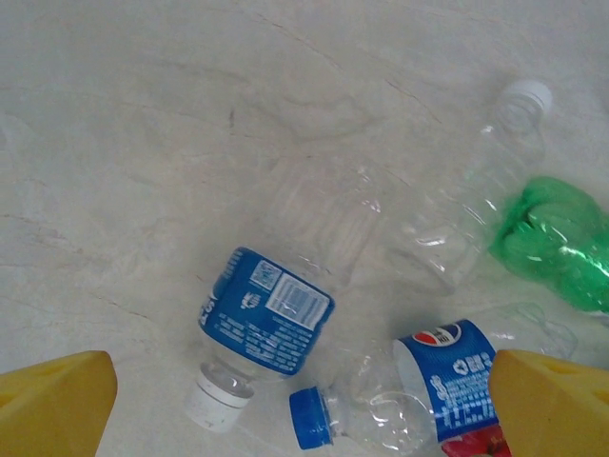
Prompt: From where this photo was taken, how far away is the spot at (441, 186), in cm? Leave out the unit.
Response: 25.9

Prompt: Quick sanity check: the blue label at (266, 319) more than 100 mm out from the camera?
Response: yes

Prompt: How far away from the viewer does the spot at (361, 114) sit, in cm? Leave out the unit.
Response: 26.1

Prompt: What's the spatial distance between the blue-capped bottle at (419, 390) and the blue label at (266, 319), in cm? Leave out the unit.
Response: 8.5

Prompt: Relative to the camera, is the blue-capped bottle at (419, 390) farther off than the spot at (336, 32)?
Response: no

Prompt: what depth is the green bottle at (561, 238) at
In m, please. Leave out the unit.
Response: 0.204

